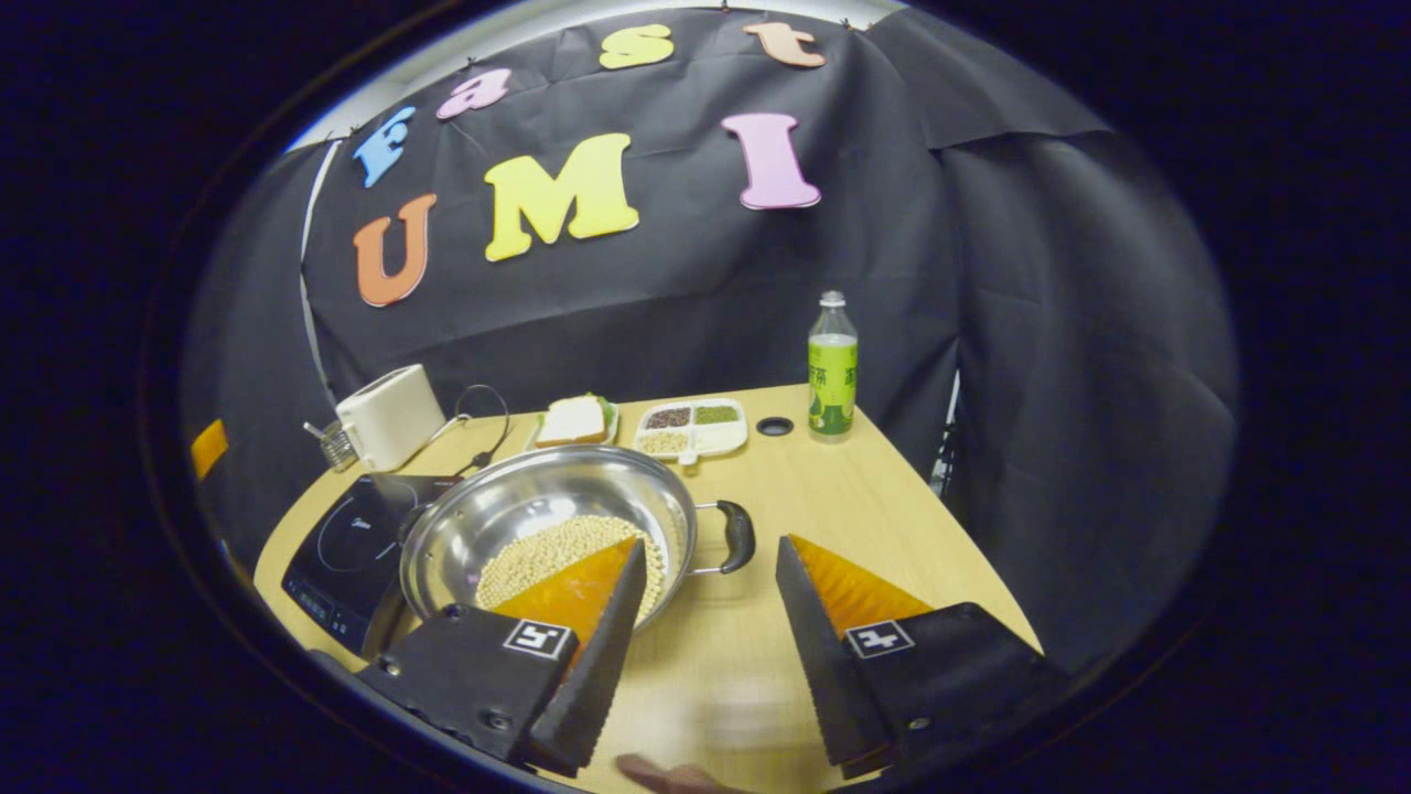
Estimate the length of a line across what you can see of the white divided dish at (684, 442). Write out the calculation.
Actual span ≈ 16.3 cm
Edges: (635, 438), (747, 426)
Span in pixels = √((747 - 635)² + (438 - 426)²) = 113 px
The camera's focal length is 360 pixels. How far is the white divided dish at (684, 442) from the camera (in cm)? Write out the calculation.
Depth = focal length × actual span / span in pixels = 360 × 16.3 / 113 = 51.9 cm
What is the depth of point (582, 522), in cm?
33.2
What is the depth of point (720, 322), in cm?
73.6
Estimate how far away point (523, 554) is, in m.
0.290
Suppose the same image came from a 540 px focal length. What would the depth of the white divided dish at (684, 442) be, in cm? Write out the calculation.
Depth = focal length × actual span / span in pixels = 540 × 16.3 / 113 = 77.9 cm
